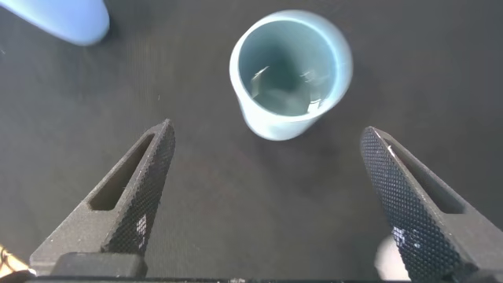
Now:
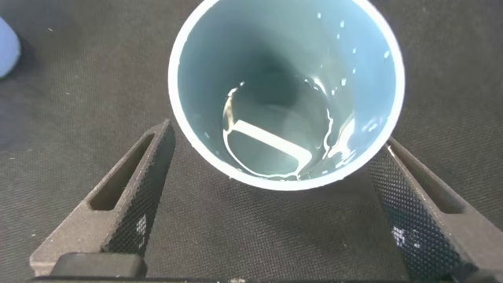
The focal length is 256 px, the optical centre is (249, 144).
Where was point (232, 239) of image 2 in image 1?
[239, 173]
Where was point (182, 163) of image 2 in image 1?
[213, 119]
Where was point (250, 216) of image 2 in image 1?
[253, 160]
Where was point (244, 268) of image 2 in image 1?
[245, 193]
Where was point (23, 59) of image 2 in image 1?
[111, 32]
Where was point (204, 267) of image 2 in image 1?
[218, 189]
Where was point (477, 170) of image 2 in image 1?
[409, 152]
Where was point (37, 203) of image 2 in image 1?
[112, 131]
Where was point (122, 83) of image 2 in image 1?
[179, 59]
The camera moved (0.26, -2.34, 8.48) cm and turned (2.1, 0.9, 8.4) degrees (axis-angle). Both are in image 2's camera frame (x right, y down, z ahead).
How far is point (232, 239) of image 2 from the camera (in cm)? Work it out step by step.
Same point in image 1: (239, 173)
Lens distortion: small
Without the rotation = (239, 173) rotated by (-2.1, -0.9, -8.4) degrees = (240, 184)
Parallax in y = 184 - 239 = -55 px
Pixels from centre = 184 - 144 = 40 px
Depth = (focal length * move down - pixels from centre * move ahead) / parallax = (256 * (-2.34) - 40 * 8.48) / (-55) = (-599.04 - 339.2) / (-55) = -938.24 / (-55) = 17.1 cm
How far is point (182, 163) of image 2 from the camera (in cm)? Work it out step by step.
Same point in image 1: (213, 119)
Lens distortion: small
Without the rotation = (213, 119) rotated by (-2.1, -0.9, -8.4) degrees = (206, 134)
Parallax in y = 134 - 163 = -29 px
Pixels from centre = 134 - 144 = -10 px
Depth = (focal length * move down - pixels from centre * move ahead) / parallax = (256 * (-2.34) - (-10) * 8.48) / (-29) = (-599.04 - (-84.8)) / (-29) = -514.24 / (-29) = 17.7 cm
